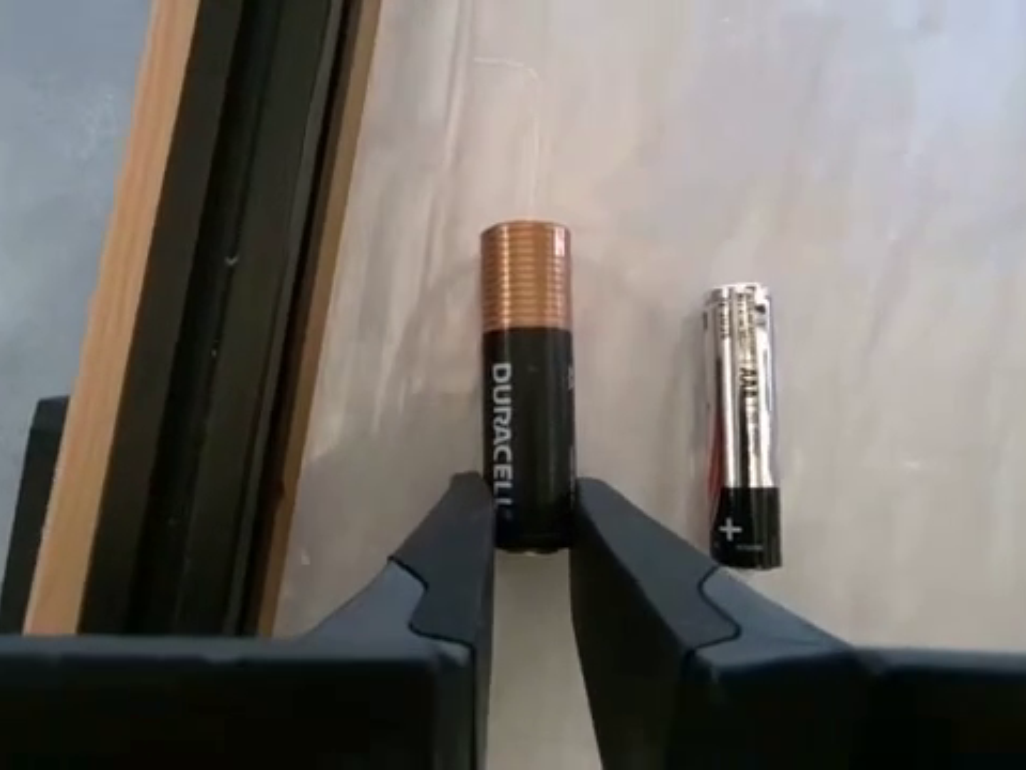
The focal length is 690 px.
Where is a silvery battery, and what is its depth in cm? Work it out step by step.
Position in the image: (738, 428)
Opposite edges: (736, 285), (746, 567)
Size in pixels = sqrt((746 - 736)^2 + (567 - 285)^2) = 282 px
Actual size ≈ 4.1 cm
Distance = focal length * actual size / size in pixels = 690 * 4.1 / 282 = 10.0 cm
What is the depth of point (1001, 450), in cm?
10.6
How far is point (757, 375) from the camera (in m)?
0.100
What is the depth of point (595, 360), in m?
0.101
